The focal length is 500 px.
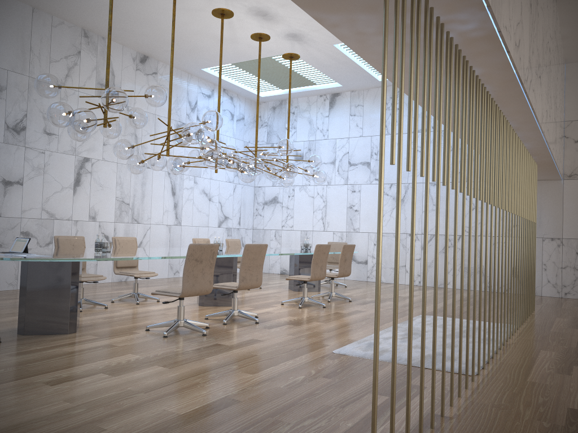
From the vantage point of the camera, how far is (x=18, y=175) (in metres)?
8.68

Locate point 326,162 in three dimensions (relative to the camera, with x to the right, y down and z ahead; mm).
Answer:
(1018, -1477, 13577)

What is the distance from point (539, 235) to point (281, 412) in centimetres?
944

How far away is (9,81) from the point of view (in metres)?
8.54

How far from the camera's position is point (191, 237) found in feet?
40.9

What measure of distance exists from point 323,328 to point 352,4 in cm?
405

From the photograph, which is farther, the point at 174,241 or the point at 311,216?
the point at 311,216

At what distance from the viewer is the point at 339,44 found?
1039cm

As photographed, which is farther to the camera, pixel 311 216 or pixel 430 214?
pixel 311 216

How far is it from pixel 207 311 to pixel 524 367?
4.15 m

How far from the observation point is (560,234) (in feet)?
34.8

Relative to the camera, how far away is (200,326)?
591cm

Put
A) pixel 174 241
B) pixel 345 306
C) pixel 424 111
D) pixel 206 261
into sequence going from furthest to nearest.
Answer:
1. pixel 174 241
2. pixel 345 306
3. pixel 206 261
4. pixel 424 111

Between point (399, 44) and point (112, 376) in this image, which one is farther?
point (112, 376)

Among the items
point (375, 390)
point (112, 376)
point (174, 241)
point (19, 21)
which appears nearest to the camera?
point (375, 390)

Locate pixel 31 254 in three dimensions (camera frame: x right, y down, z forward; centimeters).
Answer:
(-244, 36, 474)

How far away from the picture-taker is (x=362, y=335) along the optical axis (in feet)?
18.9

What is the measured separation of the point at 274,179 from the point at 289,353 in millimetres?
4947

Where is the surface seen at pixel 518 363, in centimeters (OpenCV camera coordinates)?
(214, 137, 467)

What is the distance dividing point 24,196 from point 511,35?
815 centimetres

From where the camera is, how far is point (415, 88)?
2632mm

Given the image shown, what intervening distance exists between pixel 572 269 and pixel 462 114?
28.0ft

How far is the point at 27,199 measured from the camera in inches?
348
